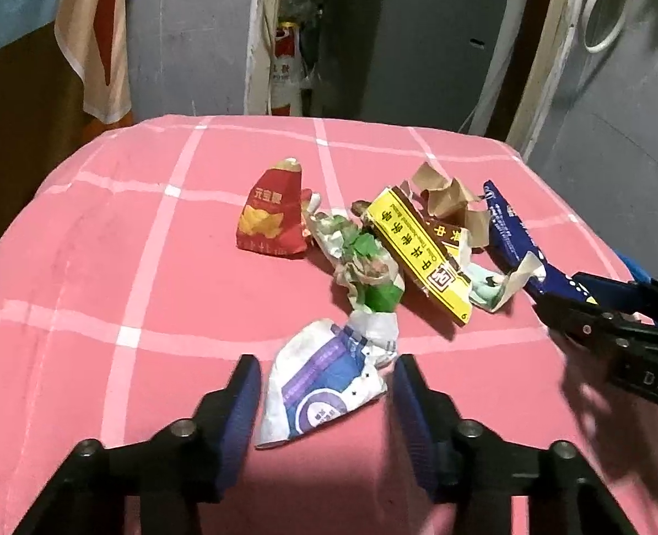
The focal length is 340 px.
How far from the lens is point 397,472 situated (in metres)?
0.102

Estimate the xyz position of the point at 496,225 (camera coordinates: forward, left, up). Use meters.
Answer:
(0.201, -0.109, 0.028)

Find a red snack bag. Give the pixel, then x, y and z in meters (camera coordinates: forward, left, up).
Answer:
(273, 220), at (0.163, 0.027, 0.023)

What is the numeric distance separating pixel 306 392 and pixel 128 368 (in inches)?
2.82

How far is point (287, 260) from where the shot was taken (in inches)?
6.79

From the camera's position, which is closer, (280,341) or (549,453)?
(549,453)

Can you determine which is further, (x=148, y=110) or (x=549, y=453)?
(x=148, y=110)

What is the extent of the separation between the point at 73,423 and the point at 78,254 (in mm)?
83

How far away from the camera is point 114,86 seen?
339mm

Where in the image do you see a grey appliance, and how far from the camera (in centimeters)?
[410,32], 84.2 centimeters

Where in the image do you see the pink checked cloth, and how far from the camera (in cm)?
[102,264], 13.6 cm

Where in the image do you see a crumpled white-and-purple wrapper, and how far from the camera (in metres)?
[328, 391], 0.103 metres

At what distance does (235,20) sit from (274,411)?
24.16 inches

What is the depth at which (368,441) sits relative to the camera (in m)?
0.109

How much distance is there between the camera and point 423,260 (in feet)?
0.487

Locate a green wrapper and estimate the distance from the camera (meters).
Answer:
(366, 264), 0.145 meters

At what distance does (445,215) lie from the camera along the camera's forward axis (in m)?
0.218

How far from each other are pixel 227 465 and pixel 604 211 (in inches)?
38.88

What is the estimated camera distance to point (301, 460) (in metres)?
0.102

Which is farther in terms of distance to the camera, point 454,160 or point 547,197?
point 454,160

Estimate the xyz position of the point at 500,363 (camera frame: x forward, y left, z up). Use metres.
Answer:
(0.143, -0.083, -0.045)

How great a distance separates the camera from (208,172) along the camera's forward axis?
21.3 centimetres

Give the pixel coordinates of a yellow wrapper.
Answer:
[424, 258]
